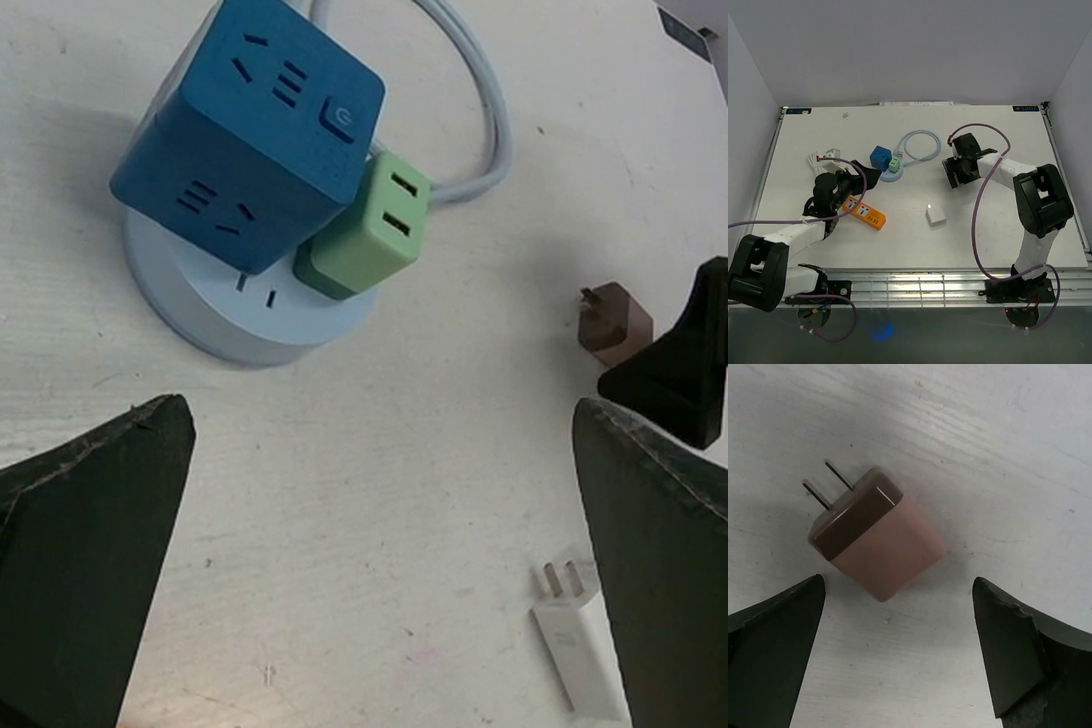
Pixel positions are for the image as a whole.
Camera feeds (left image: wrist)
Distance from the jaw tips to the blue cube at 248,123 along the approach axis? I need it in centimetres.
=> roughly 8.8 centimetres
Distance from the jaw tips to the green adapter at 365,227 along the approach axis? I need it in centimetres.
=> roughly 9.5 centimetres
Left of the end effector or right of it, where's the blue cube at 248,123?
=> left
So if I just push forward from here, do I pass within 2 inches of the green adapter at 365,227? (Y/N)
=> Y
